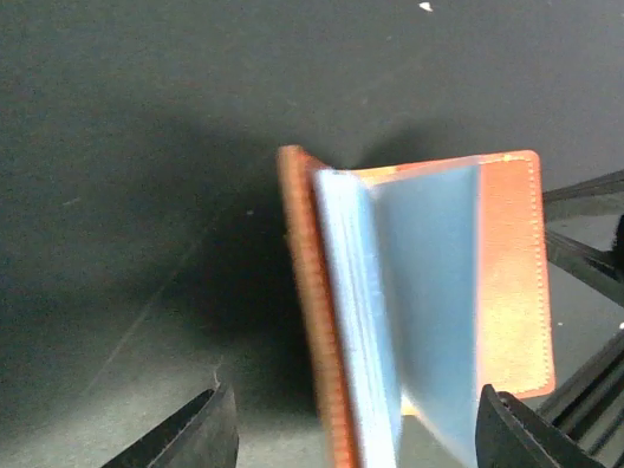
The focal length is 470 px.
### How far ahead, along the approach direction, is the black rail near (590, 358) from the gripper fingers? A rough figure will do.
0.18 meters

### Q: lateral offset of the black rail near (590, 358) from the end effector's fingertips. A rough figure will do.
0.16 meters right

